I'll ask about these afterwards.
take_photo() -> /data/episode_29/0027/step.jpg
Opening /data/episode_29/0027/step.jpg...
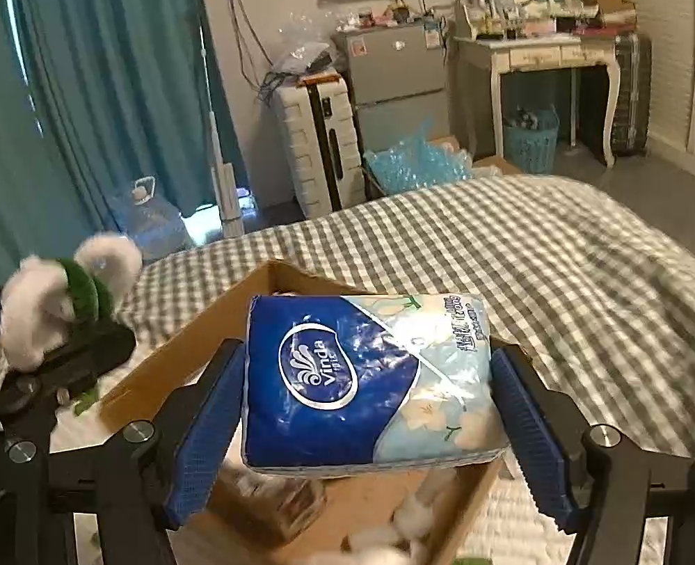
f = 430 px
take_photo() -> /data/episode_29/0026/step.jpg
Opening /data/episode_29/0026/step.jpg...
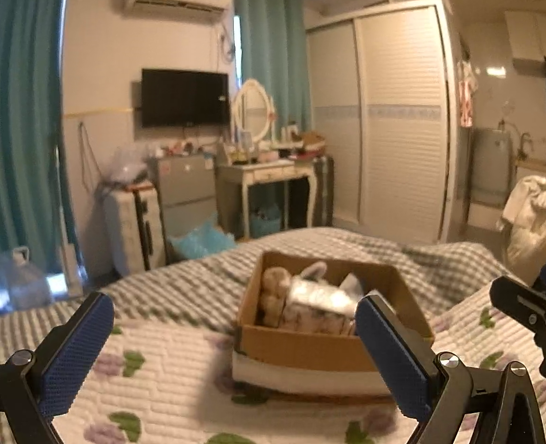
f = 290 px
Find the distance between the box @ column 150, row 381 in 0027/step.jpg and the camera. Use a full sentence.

The distance between the lens and the box @ column 150, row 381 in 0027/step.jpg is 0.27 m.

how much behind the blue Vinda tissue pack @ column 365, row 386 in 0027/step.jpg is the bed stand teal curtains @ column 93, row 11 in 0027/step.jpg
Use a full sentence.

Relative to the blue Vinda tissue pack @ column 365, row 386 in 0027/step.jpg, the bed stand teal curtains @ column 93, row 11 in 0027/step.jpg is further back by 1.32 m.

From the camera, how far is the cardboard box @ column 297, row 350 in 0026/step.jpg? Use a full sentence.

The depth of the cardboard box @ column 297, row 350 in 0026/step.jpg is 0.27 m.

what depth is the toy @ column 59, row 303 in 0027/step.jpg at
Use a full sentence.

The picture puts the toy @ column 59, row 303 in 0027/step.jpg at a depth of 0.13 m.

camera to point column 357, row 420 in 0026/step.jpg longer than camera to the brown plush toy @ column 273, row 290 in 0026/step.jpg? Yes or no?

No.

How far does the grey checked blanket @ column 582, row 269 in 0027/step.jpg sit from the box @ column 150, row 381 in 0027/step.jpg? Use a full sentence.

The vector from the box @ column 150, row 381 in 0027/step.jpg to the grey checked blanket @ column 582, row 269 in 0027/step.jpg has a length of 0.41 m.

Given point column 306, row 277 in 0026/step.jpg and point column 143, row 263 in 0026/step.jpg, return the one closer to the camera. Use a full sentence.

Between point column 306, row 277 in 0026/step.jpg and point column 143, row 263 in 0026/step.jpg, the lens is nearest to point column 306, row 277 in 0026/step.jpg.

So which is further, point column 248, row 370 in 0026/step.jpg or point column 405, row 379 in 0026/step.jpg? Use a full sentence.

Measured from the camera, the farther of point column 248, row 370 in 0026/step.jpg and point column 405, row 379 in 0026/step.jpg is point column 248, row 370 in 0026/step.jpg.

